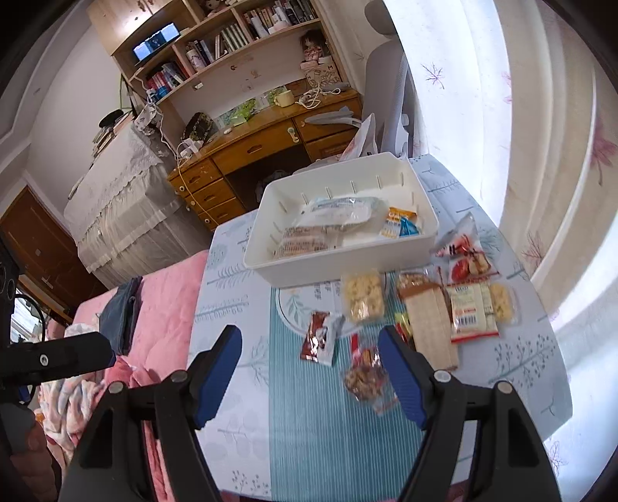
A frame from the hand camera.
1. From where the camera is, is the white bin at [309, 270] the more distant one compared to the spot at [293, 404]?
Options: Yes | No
Yes
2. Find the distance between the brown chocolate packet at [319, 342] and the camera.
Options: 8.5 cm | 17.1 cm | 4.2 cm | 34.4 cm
34.4 cm
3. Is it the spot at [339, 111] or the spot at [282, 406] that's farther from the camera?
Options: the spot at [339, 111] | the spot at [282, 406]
the spot at [339, 111]
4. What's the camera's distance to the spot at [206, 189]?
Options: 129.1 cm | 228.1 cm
129.1 cm
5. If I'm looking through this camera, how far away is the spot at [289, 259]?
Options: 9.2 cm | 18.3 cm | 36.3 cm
36.3 cm
